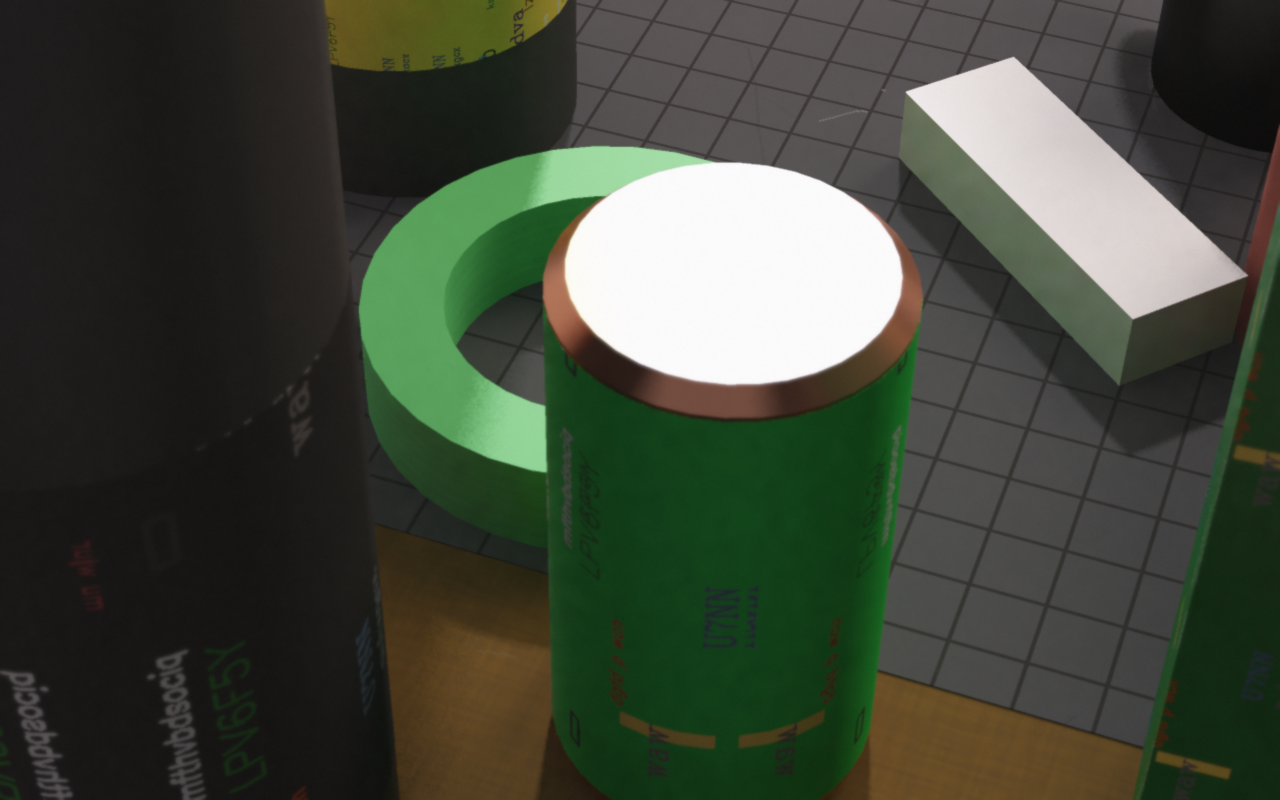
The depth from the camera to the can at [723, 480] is 409 mm.
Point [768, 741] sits 460 mm from the camera.
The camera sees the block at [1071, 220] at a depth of 587 mm.
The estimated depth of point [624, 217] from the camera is 429 mm.
